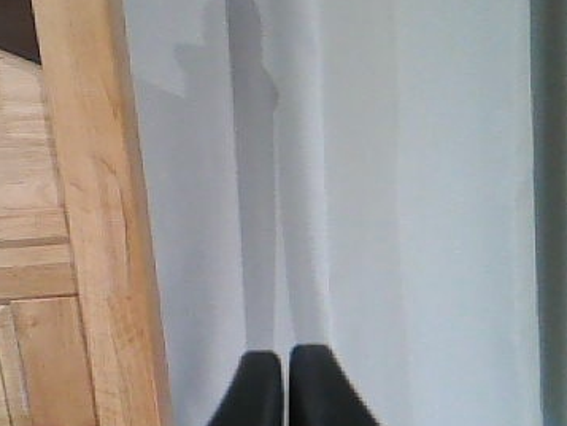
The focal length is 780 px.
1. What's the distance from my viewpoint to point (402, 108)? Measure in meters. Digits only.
0.807
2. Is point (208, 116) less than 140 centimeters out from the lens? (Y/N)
Y.
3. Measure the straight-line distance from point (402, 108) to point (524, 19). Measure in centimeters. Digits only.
14.3
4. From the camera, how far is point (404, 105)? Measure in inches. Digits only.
31.8
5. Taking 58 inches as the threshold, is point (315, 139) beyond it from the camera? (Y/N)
N.
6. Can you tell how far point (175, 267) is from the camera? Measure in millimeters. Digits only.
856
